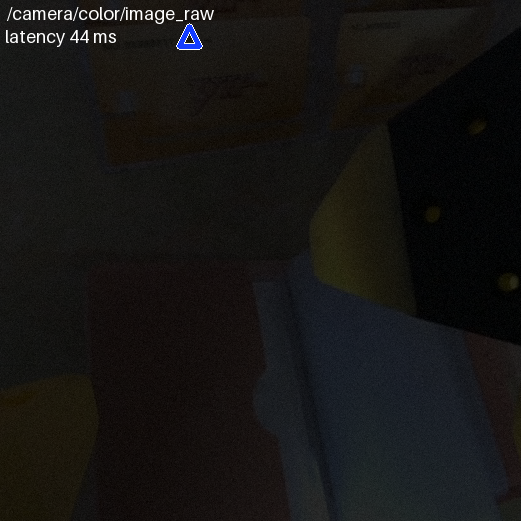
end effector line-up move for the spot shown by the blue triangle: 4 cm left, then 4 cm up
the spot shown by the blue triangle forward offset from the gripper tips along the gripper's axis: 12 cm
